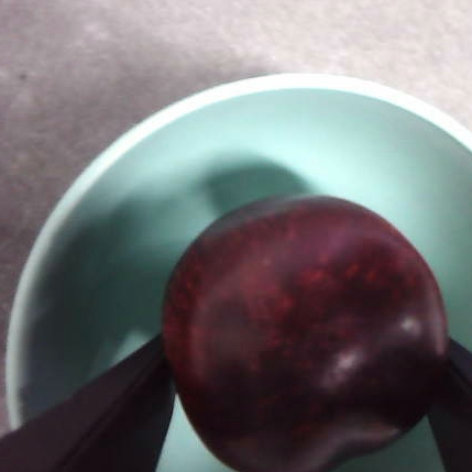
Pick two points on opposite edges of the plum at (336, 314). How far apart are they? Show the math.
Actual span ≈ 5.2 cm
Edge pixels: (177, 388), (430, 272)
Span in the image = √((430 − 177)² + (388 − 272)²) = 278 px
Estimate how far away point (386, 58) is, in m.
0.174
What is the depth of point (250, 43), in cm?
16.6
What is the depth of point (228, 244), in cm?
9.2
